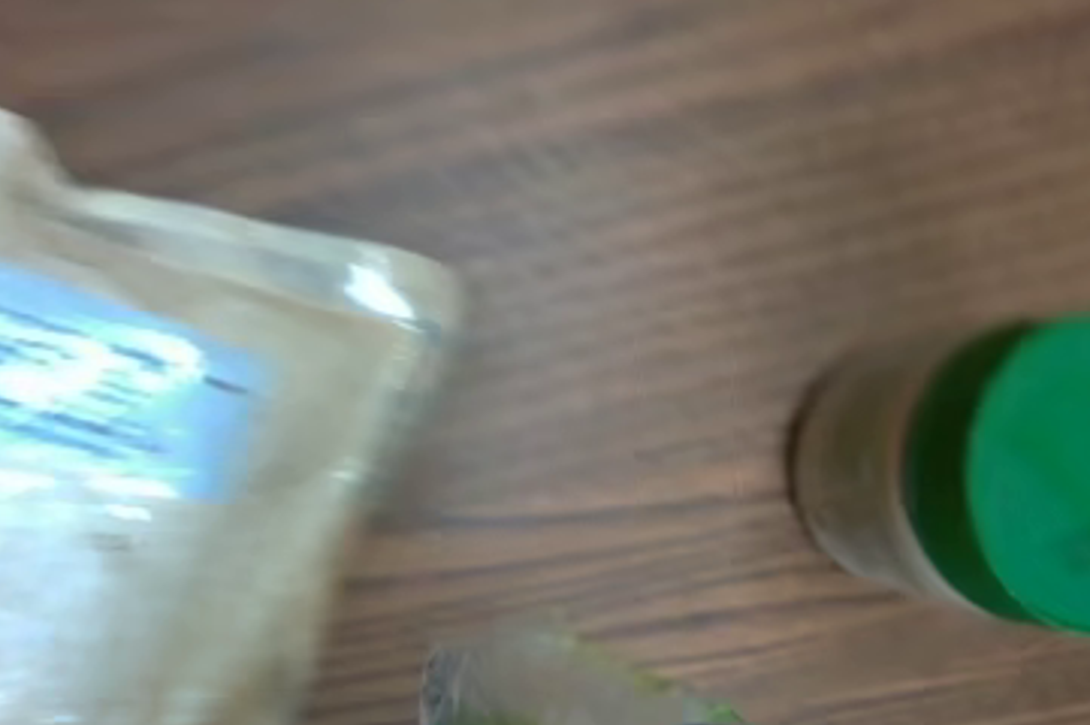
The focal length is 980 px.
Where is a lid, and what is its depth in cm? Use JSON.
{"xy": [1073, 466], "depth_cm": 19.4}
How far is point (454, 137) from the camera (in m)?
0.245
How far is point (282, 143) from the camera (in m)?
0.235
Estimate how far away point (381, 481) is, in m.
0.241
